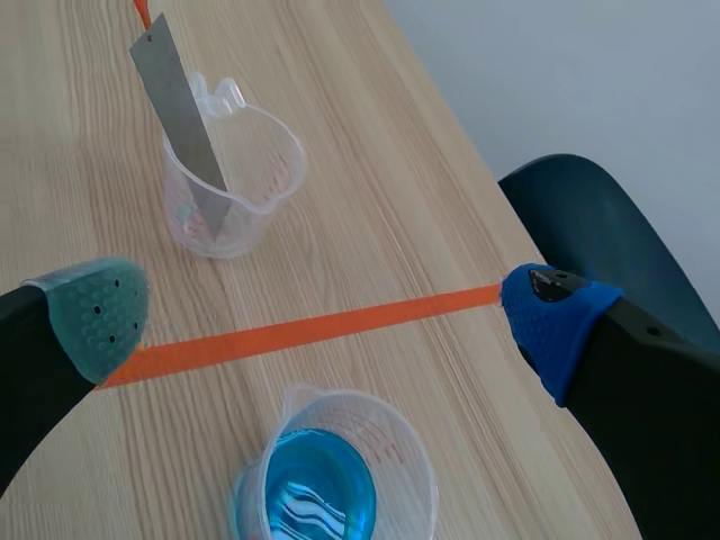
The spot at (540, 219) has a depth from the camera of 621 millimetres.
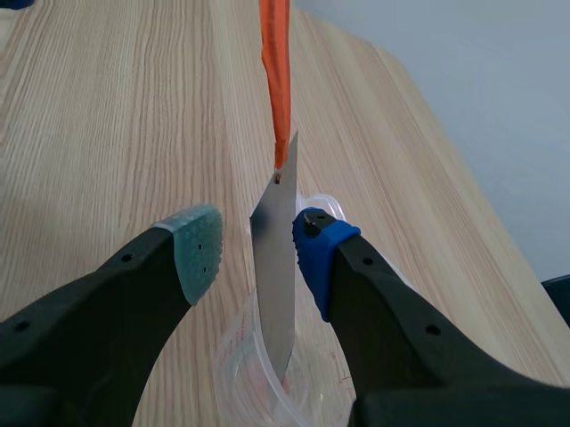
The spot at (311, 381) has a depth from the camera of 209 millimetres.
